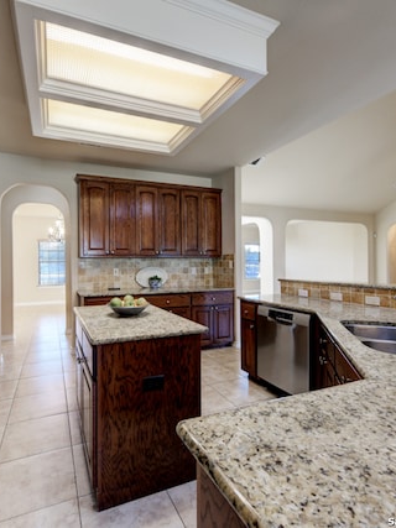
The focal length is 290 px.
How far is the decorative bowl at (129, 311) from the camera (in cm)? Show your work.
Opposite edges: (110, 308), (147, 307)
Physical span ≈ 25.2 cm
Span in pixels = √((147 - 110)² + (308 - 307)²) = 37 px
Distance from the camera = focal length · physical span / span in pixels = 290 · 25.2 / 37 = 197.5 cm
